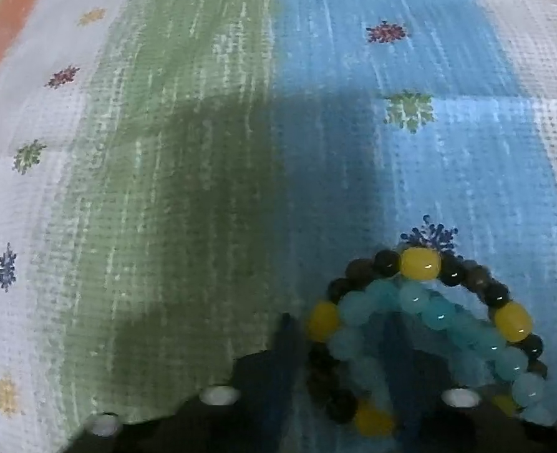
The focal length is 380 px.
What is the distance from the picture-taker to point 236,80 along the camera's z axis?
0.169m

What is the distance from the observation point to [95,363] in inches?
5.05

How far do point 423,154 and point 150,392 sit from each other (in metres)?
0.136

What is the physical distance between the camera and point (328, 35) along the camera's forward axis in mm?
172

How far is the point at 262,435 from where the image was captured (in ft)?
0.234

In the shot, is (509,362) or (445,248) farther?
(445,248)

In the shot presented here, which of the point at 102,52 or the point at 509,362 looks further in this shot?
the point at 102,52

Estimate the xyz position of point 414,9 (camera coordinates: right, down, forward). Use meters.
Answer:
(0.069, -0.118, 0.173)

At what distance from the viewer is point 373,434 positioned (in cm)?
10.7

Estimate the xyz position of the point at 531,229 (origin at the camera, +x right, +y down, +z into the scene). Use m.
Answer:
(0.095, 0.001, 0.122)

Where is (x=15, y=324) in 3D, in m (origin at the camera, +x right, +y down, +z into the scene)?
(-0.120, 0.042, 0.139)

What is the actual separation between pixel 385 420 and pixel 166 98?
16.3 cm

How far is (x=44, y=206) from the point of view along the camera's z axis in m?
0.158

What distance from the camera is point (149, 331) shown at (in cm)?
13.1

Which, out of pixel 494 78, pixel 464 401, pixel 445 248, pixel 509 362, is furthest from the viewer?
pixel 494 78

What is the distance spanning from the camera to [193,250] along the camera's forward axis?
14.1cm

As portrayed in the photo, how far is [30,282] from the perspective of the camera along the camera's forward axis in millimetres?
144

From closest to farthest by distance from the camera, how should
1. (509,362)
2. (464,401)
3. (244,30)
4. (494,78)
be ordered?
(464,401) < (509,362) < (494,78) < (244,30)

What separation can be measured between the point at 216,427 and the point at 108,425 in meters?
0.025

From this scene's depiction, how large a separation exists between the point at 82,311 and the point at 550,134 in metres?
0.210

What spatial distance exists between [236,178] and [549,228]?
124 mm

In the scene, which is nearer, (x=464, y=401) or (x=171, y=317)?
(x=464, y=401)
